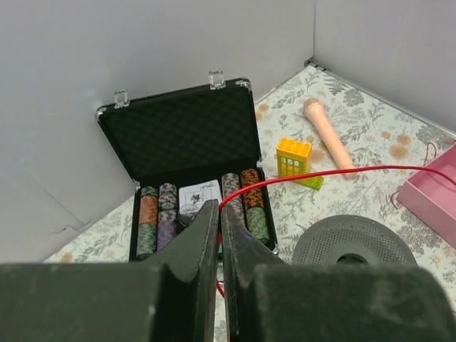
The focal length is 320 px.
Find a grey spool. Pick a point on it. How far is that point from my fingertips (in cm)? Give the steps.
Where the fingertips would meet: pixel (220, 210), depth ≈ 14.9 cm
Grey spool: pixel (338, 239), depth ≈ 54.8 cm
Forward = object depth - fingertip depth = 54.8 - 14.9 = 39.9 cm
Right of the fingertips ≈ 20.4 cm
Down from the fingertips ≈ 10.0 cm
Straight-line distance = √(forward² + right² + down²) = √(39.9² + 20.4² + 10.0²) = 45.9 cm
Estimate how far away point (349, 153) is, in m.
0.725
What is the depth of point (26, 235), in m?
0.655
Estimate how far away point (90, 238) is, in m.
0.719
